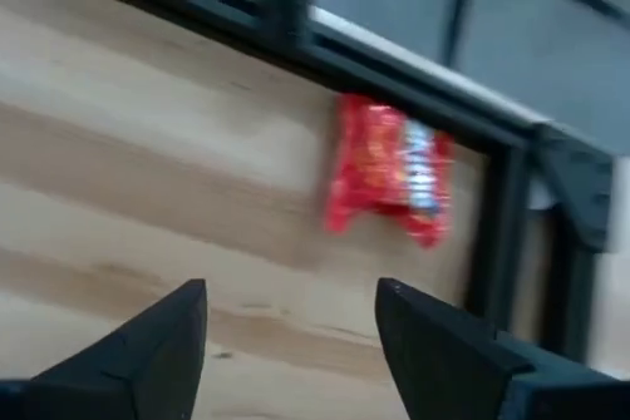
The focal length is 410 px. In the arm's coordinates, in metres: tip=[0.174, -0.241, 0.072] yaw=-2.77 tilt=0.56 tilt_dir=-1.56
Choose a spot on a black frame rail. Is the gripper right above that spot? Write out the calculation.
Black frame rail: pixel (269, 29)
Where the gripper would land: (242, 294)
Offset right in the image ≈ 0.009 m
Offset up in the image ≈ 0.127 m
Image right, in the arm's axes = (cos(yaw), sin(yaw)) = (cos(-2.77), sin(-2.77)) = (-0.932, -0.363)
Image up, in the arm's axes = (-sin(yaw), cos(yaw)) = (0.363, -0.932)
Move = offset right × image right + offset up × image up = 0.009 × (-0.932, -0.363) + 0.127 × (0.363, -0.932) = (0.038, -0.122) m
Target = tip + move = (0.174, -0.241) + (0.038, -0.122) = (0.212, -0.363) m
Length of the move = √(0.038² + (-0.122)²) = 0.128 m
Lined up (within 0.02 m)? 0.128 ≥ 0.02, so no
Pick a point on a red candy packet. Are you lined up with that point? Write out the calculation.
Red candy packet: pixel (394, 152)
Where the gripper would land: (242, 294)
Offset right in the image ≈ 0.075 m
Offset up in the image ≈ 0.072 m
Image right, in the arm's axes = (cos(yaw), sin(yaw)) = (cos(-2.77), sin(-2.77)) = (-0.932, -0.363)
Image up, in the arm's axes = (-sin(yaw), cos(yaw)) = (0.363, -0.932)
Move = offset right × image right + offset up × image up = 0.075 × (-0.932, -0.363) + 0.072 × (0.363, -0.932) = (-0.044, -0.094) m
Target = tip + move = (0.174, -0.241) + (-0.044, -0.094) = (0.130, -0.335) m
Length of the move = √((-0.044)² + (-0.094)²) = 0.104 m
Lined up (within 0.02 m)? 0.104 ≥ 0.02, so no
